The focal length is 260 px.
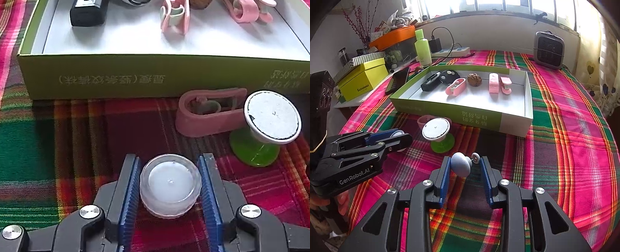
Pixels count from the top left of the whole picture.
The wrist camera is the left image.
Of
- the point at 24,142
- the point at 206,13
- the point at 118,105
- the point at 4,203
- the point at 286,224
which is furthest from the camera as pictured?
the point at 206,13

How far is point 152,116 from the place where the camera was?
0.154m

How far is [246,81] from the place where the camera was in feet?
0.511

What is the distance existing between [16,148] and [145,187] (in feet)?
0.252

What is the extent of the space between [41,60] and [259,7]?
0.206 m

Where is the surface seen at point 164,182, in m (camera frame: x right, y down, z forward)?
(0.004, 0.024, 0.111)

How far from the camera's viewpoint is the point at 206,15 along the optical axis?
0.727ft

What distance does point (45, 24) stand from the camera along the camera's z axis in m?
0.171

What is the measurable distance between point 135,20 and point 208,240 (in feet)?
0.565

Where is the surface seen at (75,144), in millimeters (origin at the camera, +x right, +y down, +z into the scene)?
(-43, 11, 138)

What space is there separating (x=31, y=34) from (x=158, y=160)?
105mm

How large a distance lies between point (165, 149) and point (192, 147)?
0.050 ft

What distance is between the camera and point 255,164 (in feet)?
0.462

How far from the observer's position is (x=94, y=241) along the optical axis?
7.5 centimetres

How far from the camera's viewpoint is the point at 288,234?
0.233 feet

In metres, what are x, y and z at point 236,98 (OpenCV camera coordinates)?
(0.049, -0.016, 0.152)

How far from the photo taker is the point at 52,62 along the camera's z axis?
124 millimetres

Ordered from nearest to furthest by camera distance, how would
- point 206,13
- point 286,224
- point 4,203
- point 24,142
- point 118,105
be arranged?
point 286,224 → point 4,203 → point 24,142 → point 118,105 → point 206,13

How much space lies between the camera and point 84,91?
146 millimetres

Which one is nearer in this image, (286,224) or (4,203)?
(286,224)

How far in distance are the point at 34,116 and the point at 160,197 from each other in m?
0.088

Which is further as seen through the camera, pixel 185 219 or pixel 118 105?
pixel 118 105

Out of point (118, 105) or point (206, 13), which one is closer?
point (118, 105)
